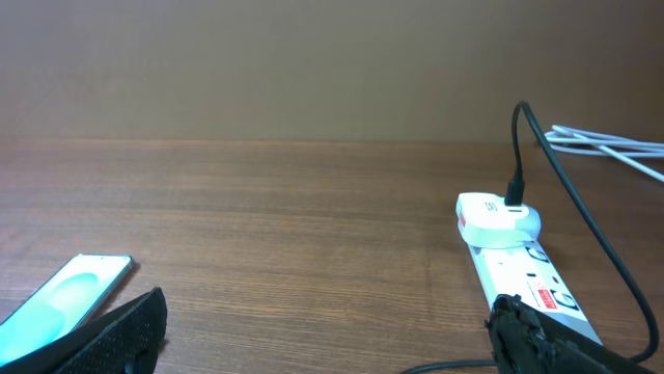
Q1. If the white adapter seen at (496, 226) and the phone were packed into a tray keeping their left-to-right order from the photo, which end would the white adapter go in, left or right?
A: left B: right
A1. B: right

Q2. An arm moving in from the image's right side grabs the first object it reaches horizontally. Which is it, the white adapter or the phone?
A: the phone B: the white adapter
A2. B: the white adapter

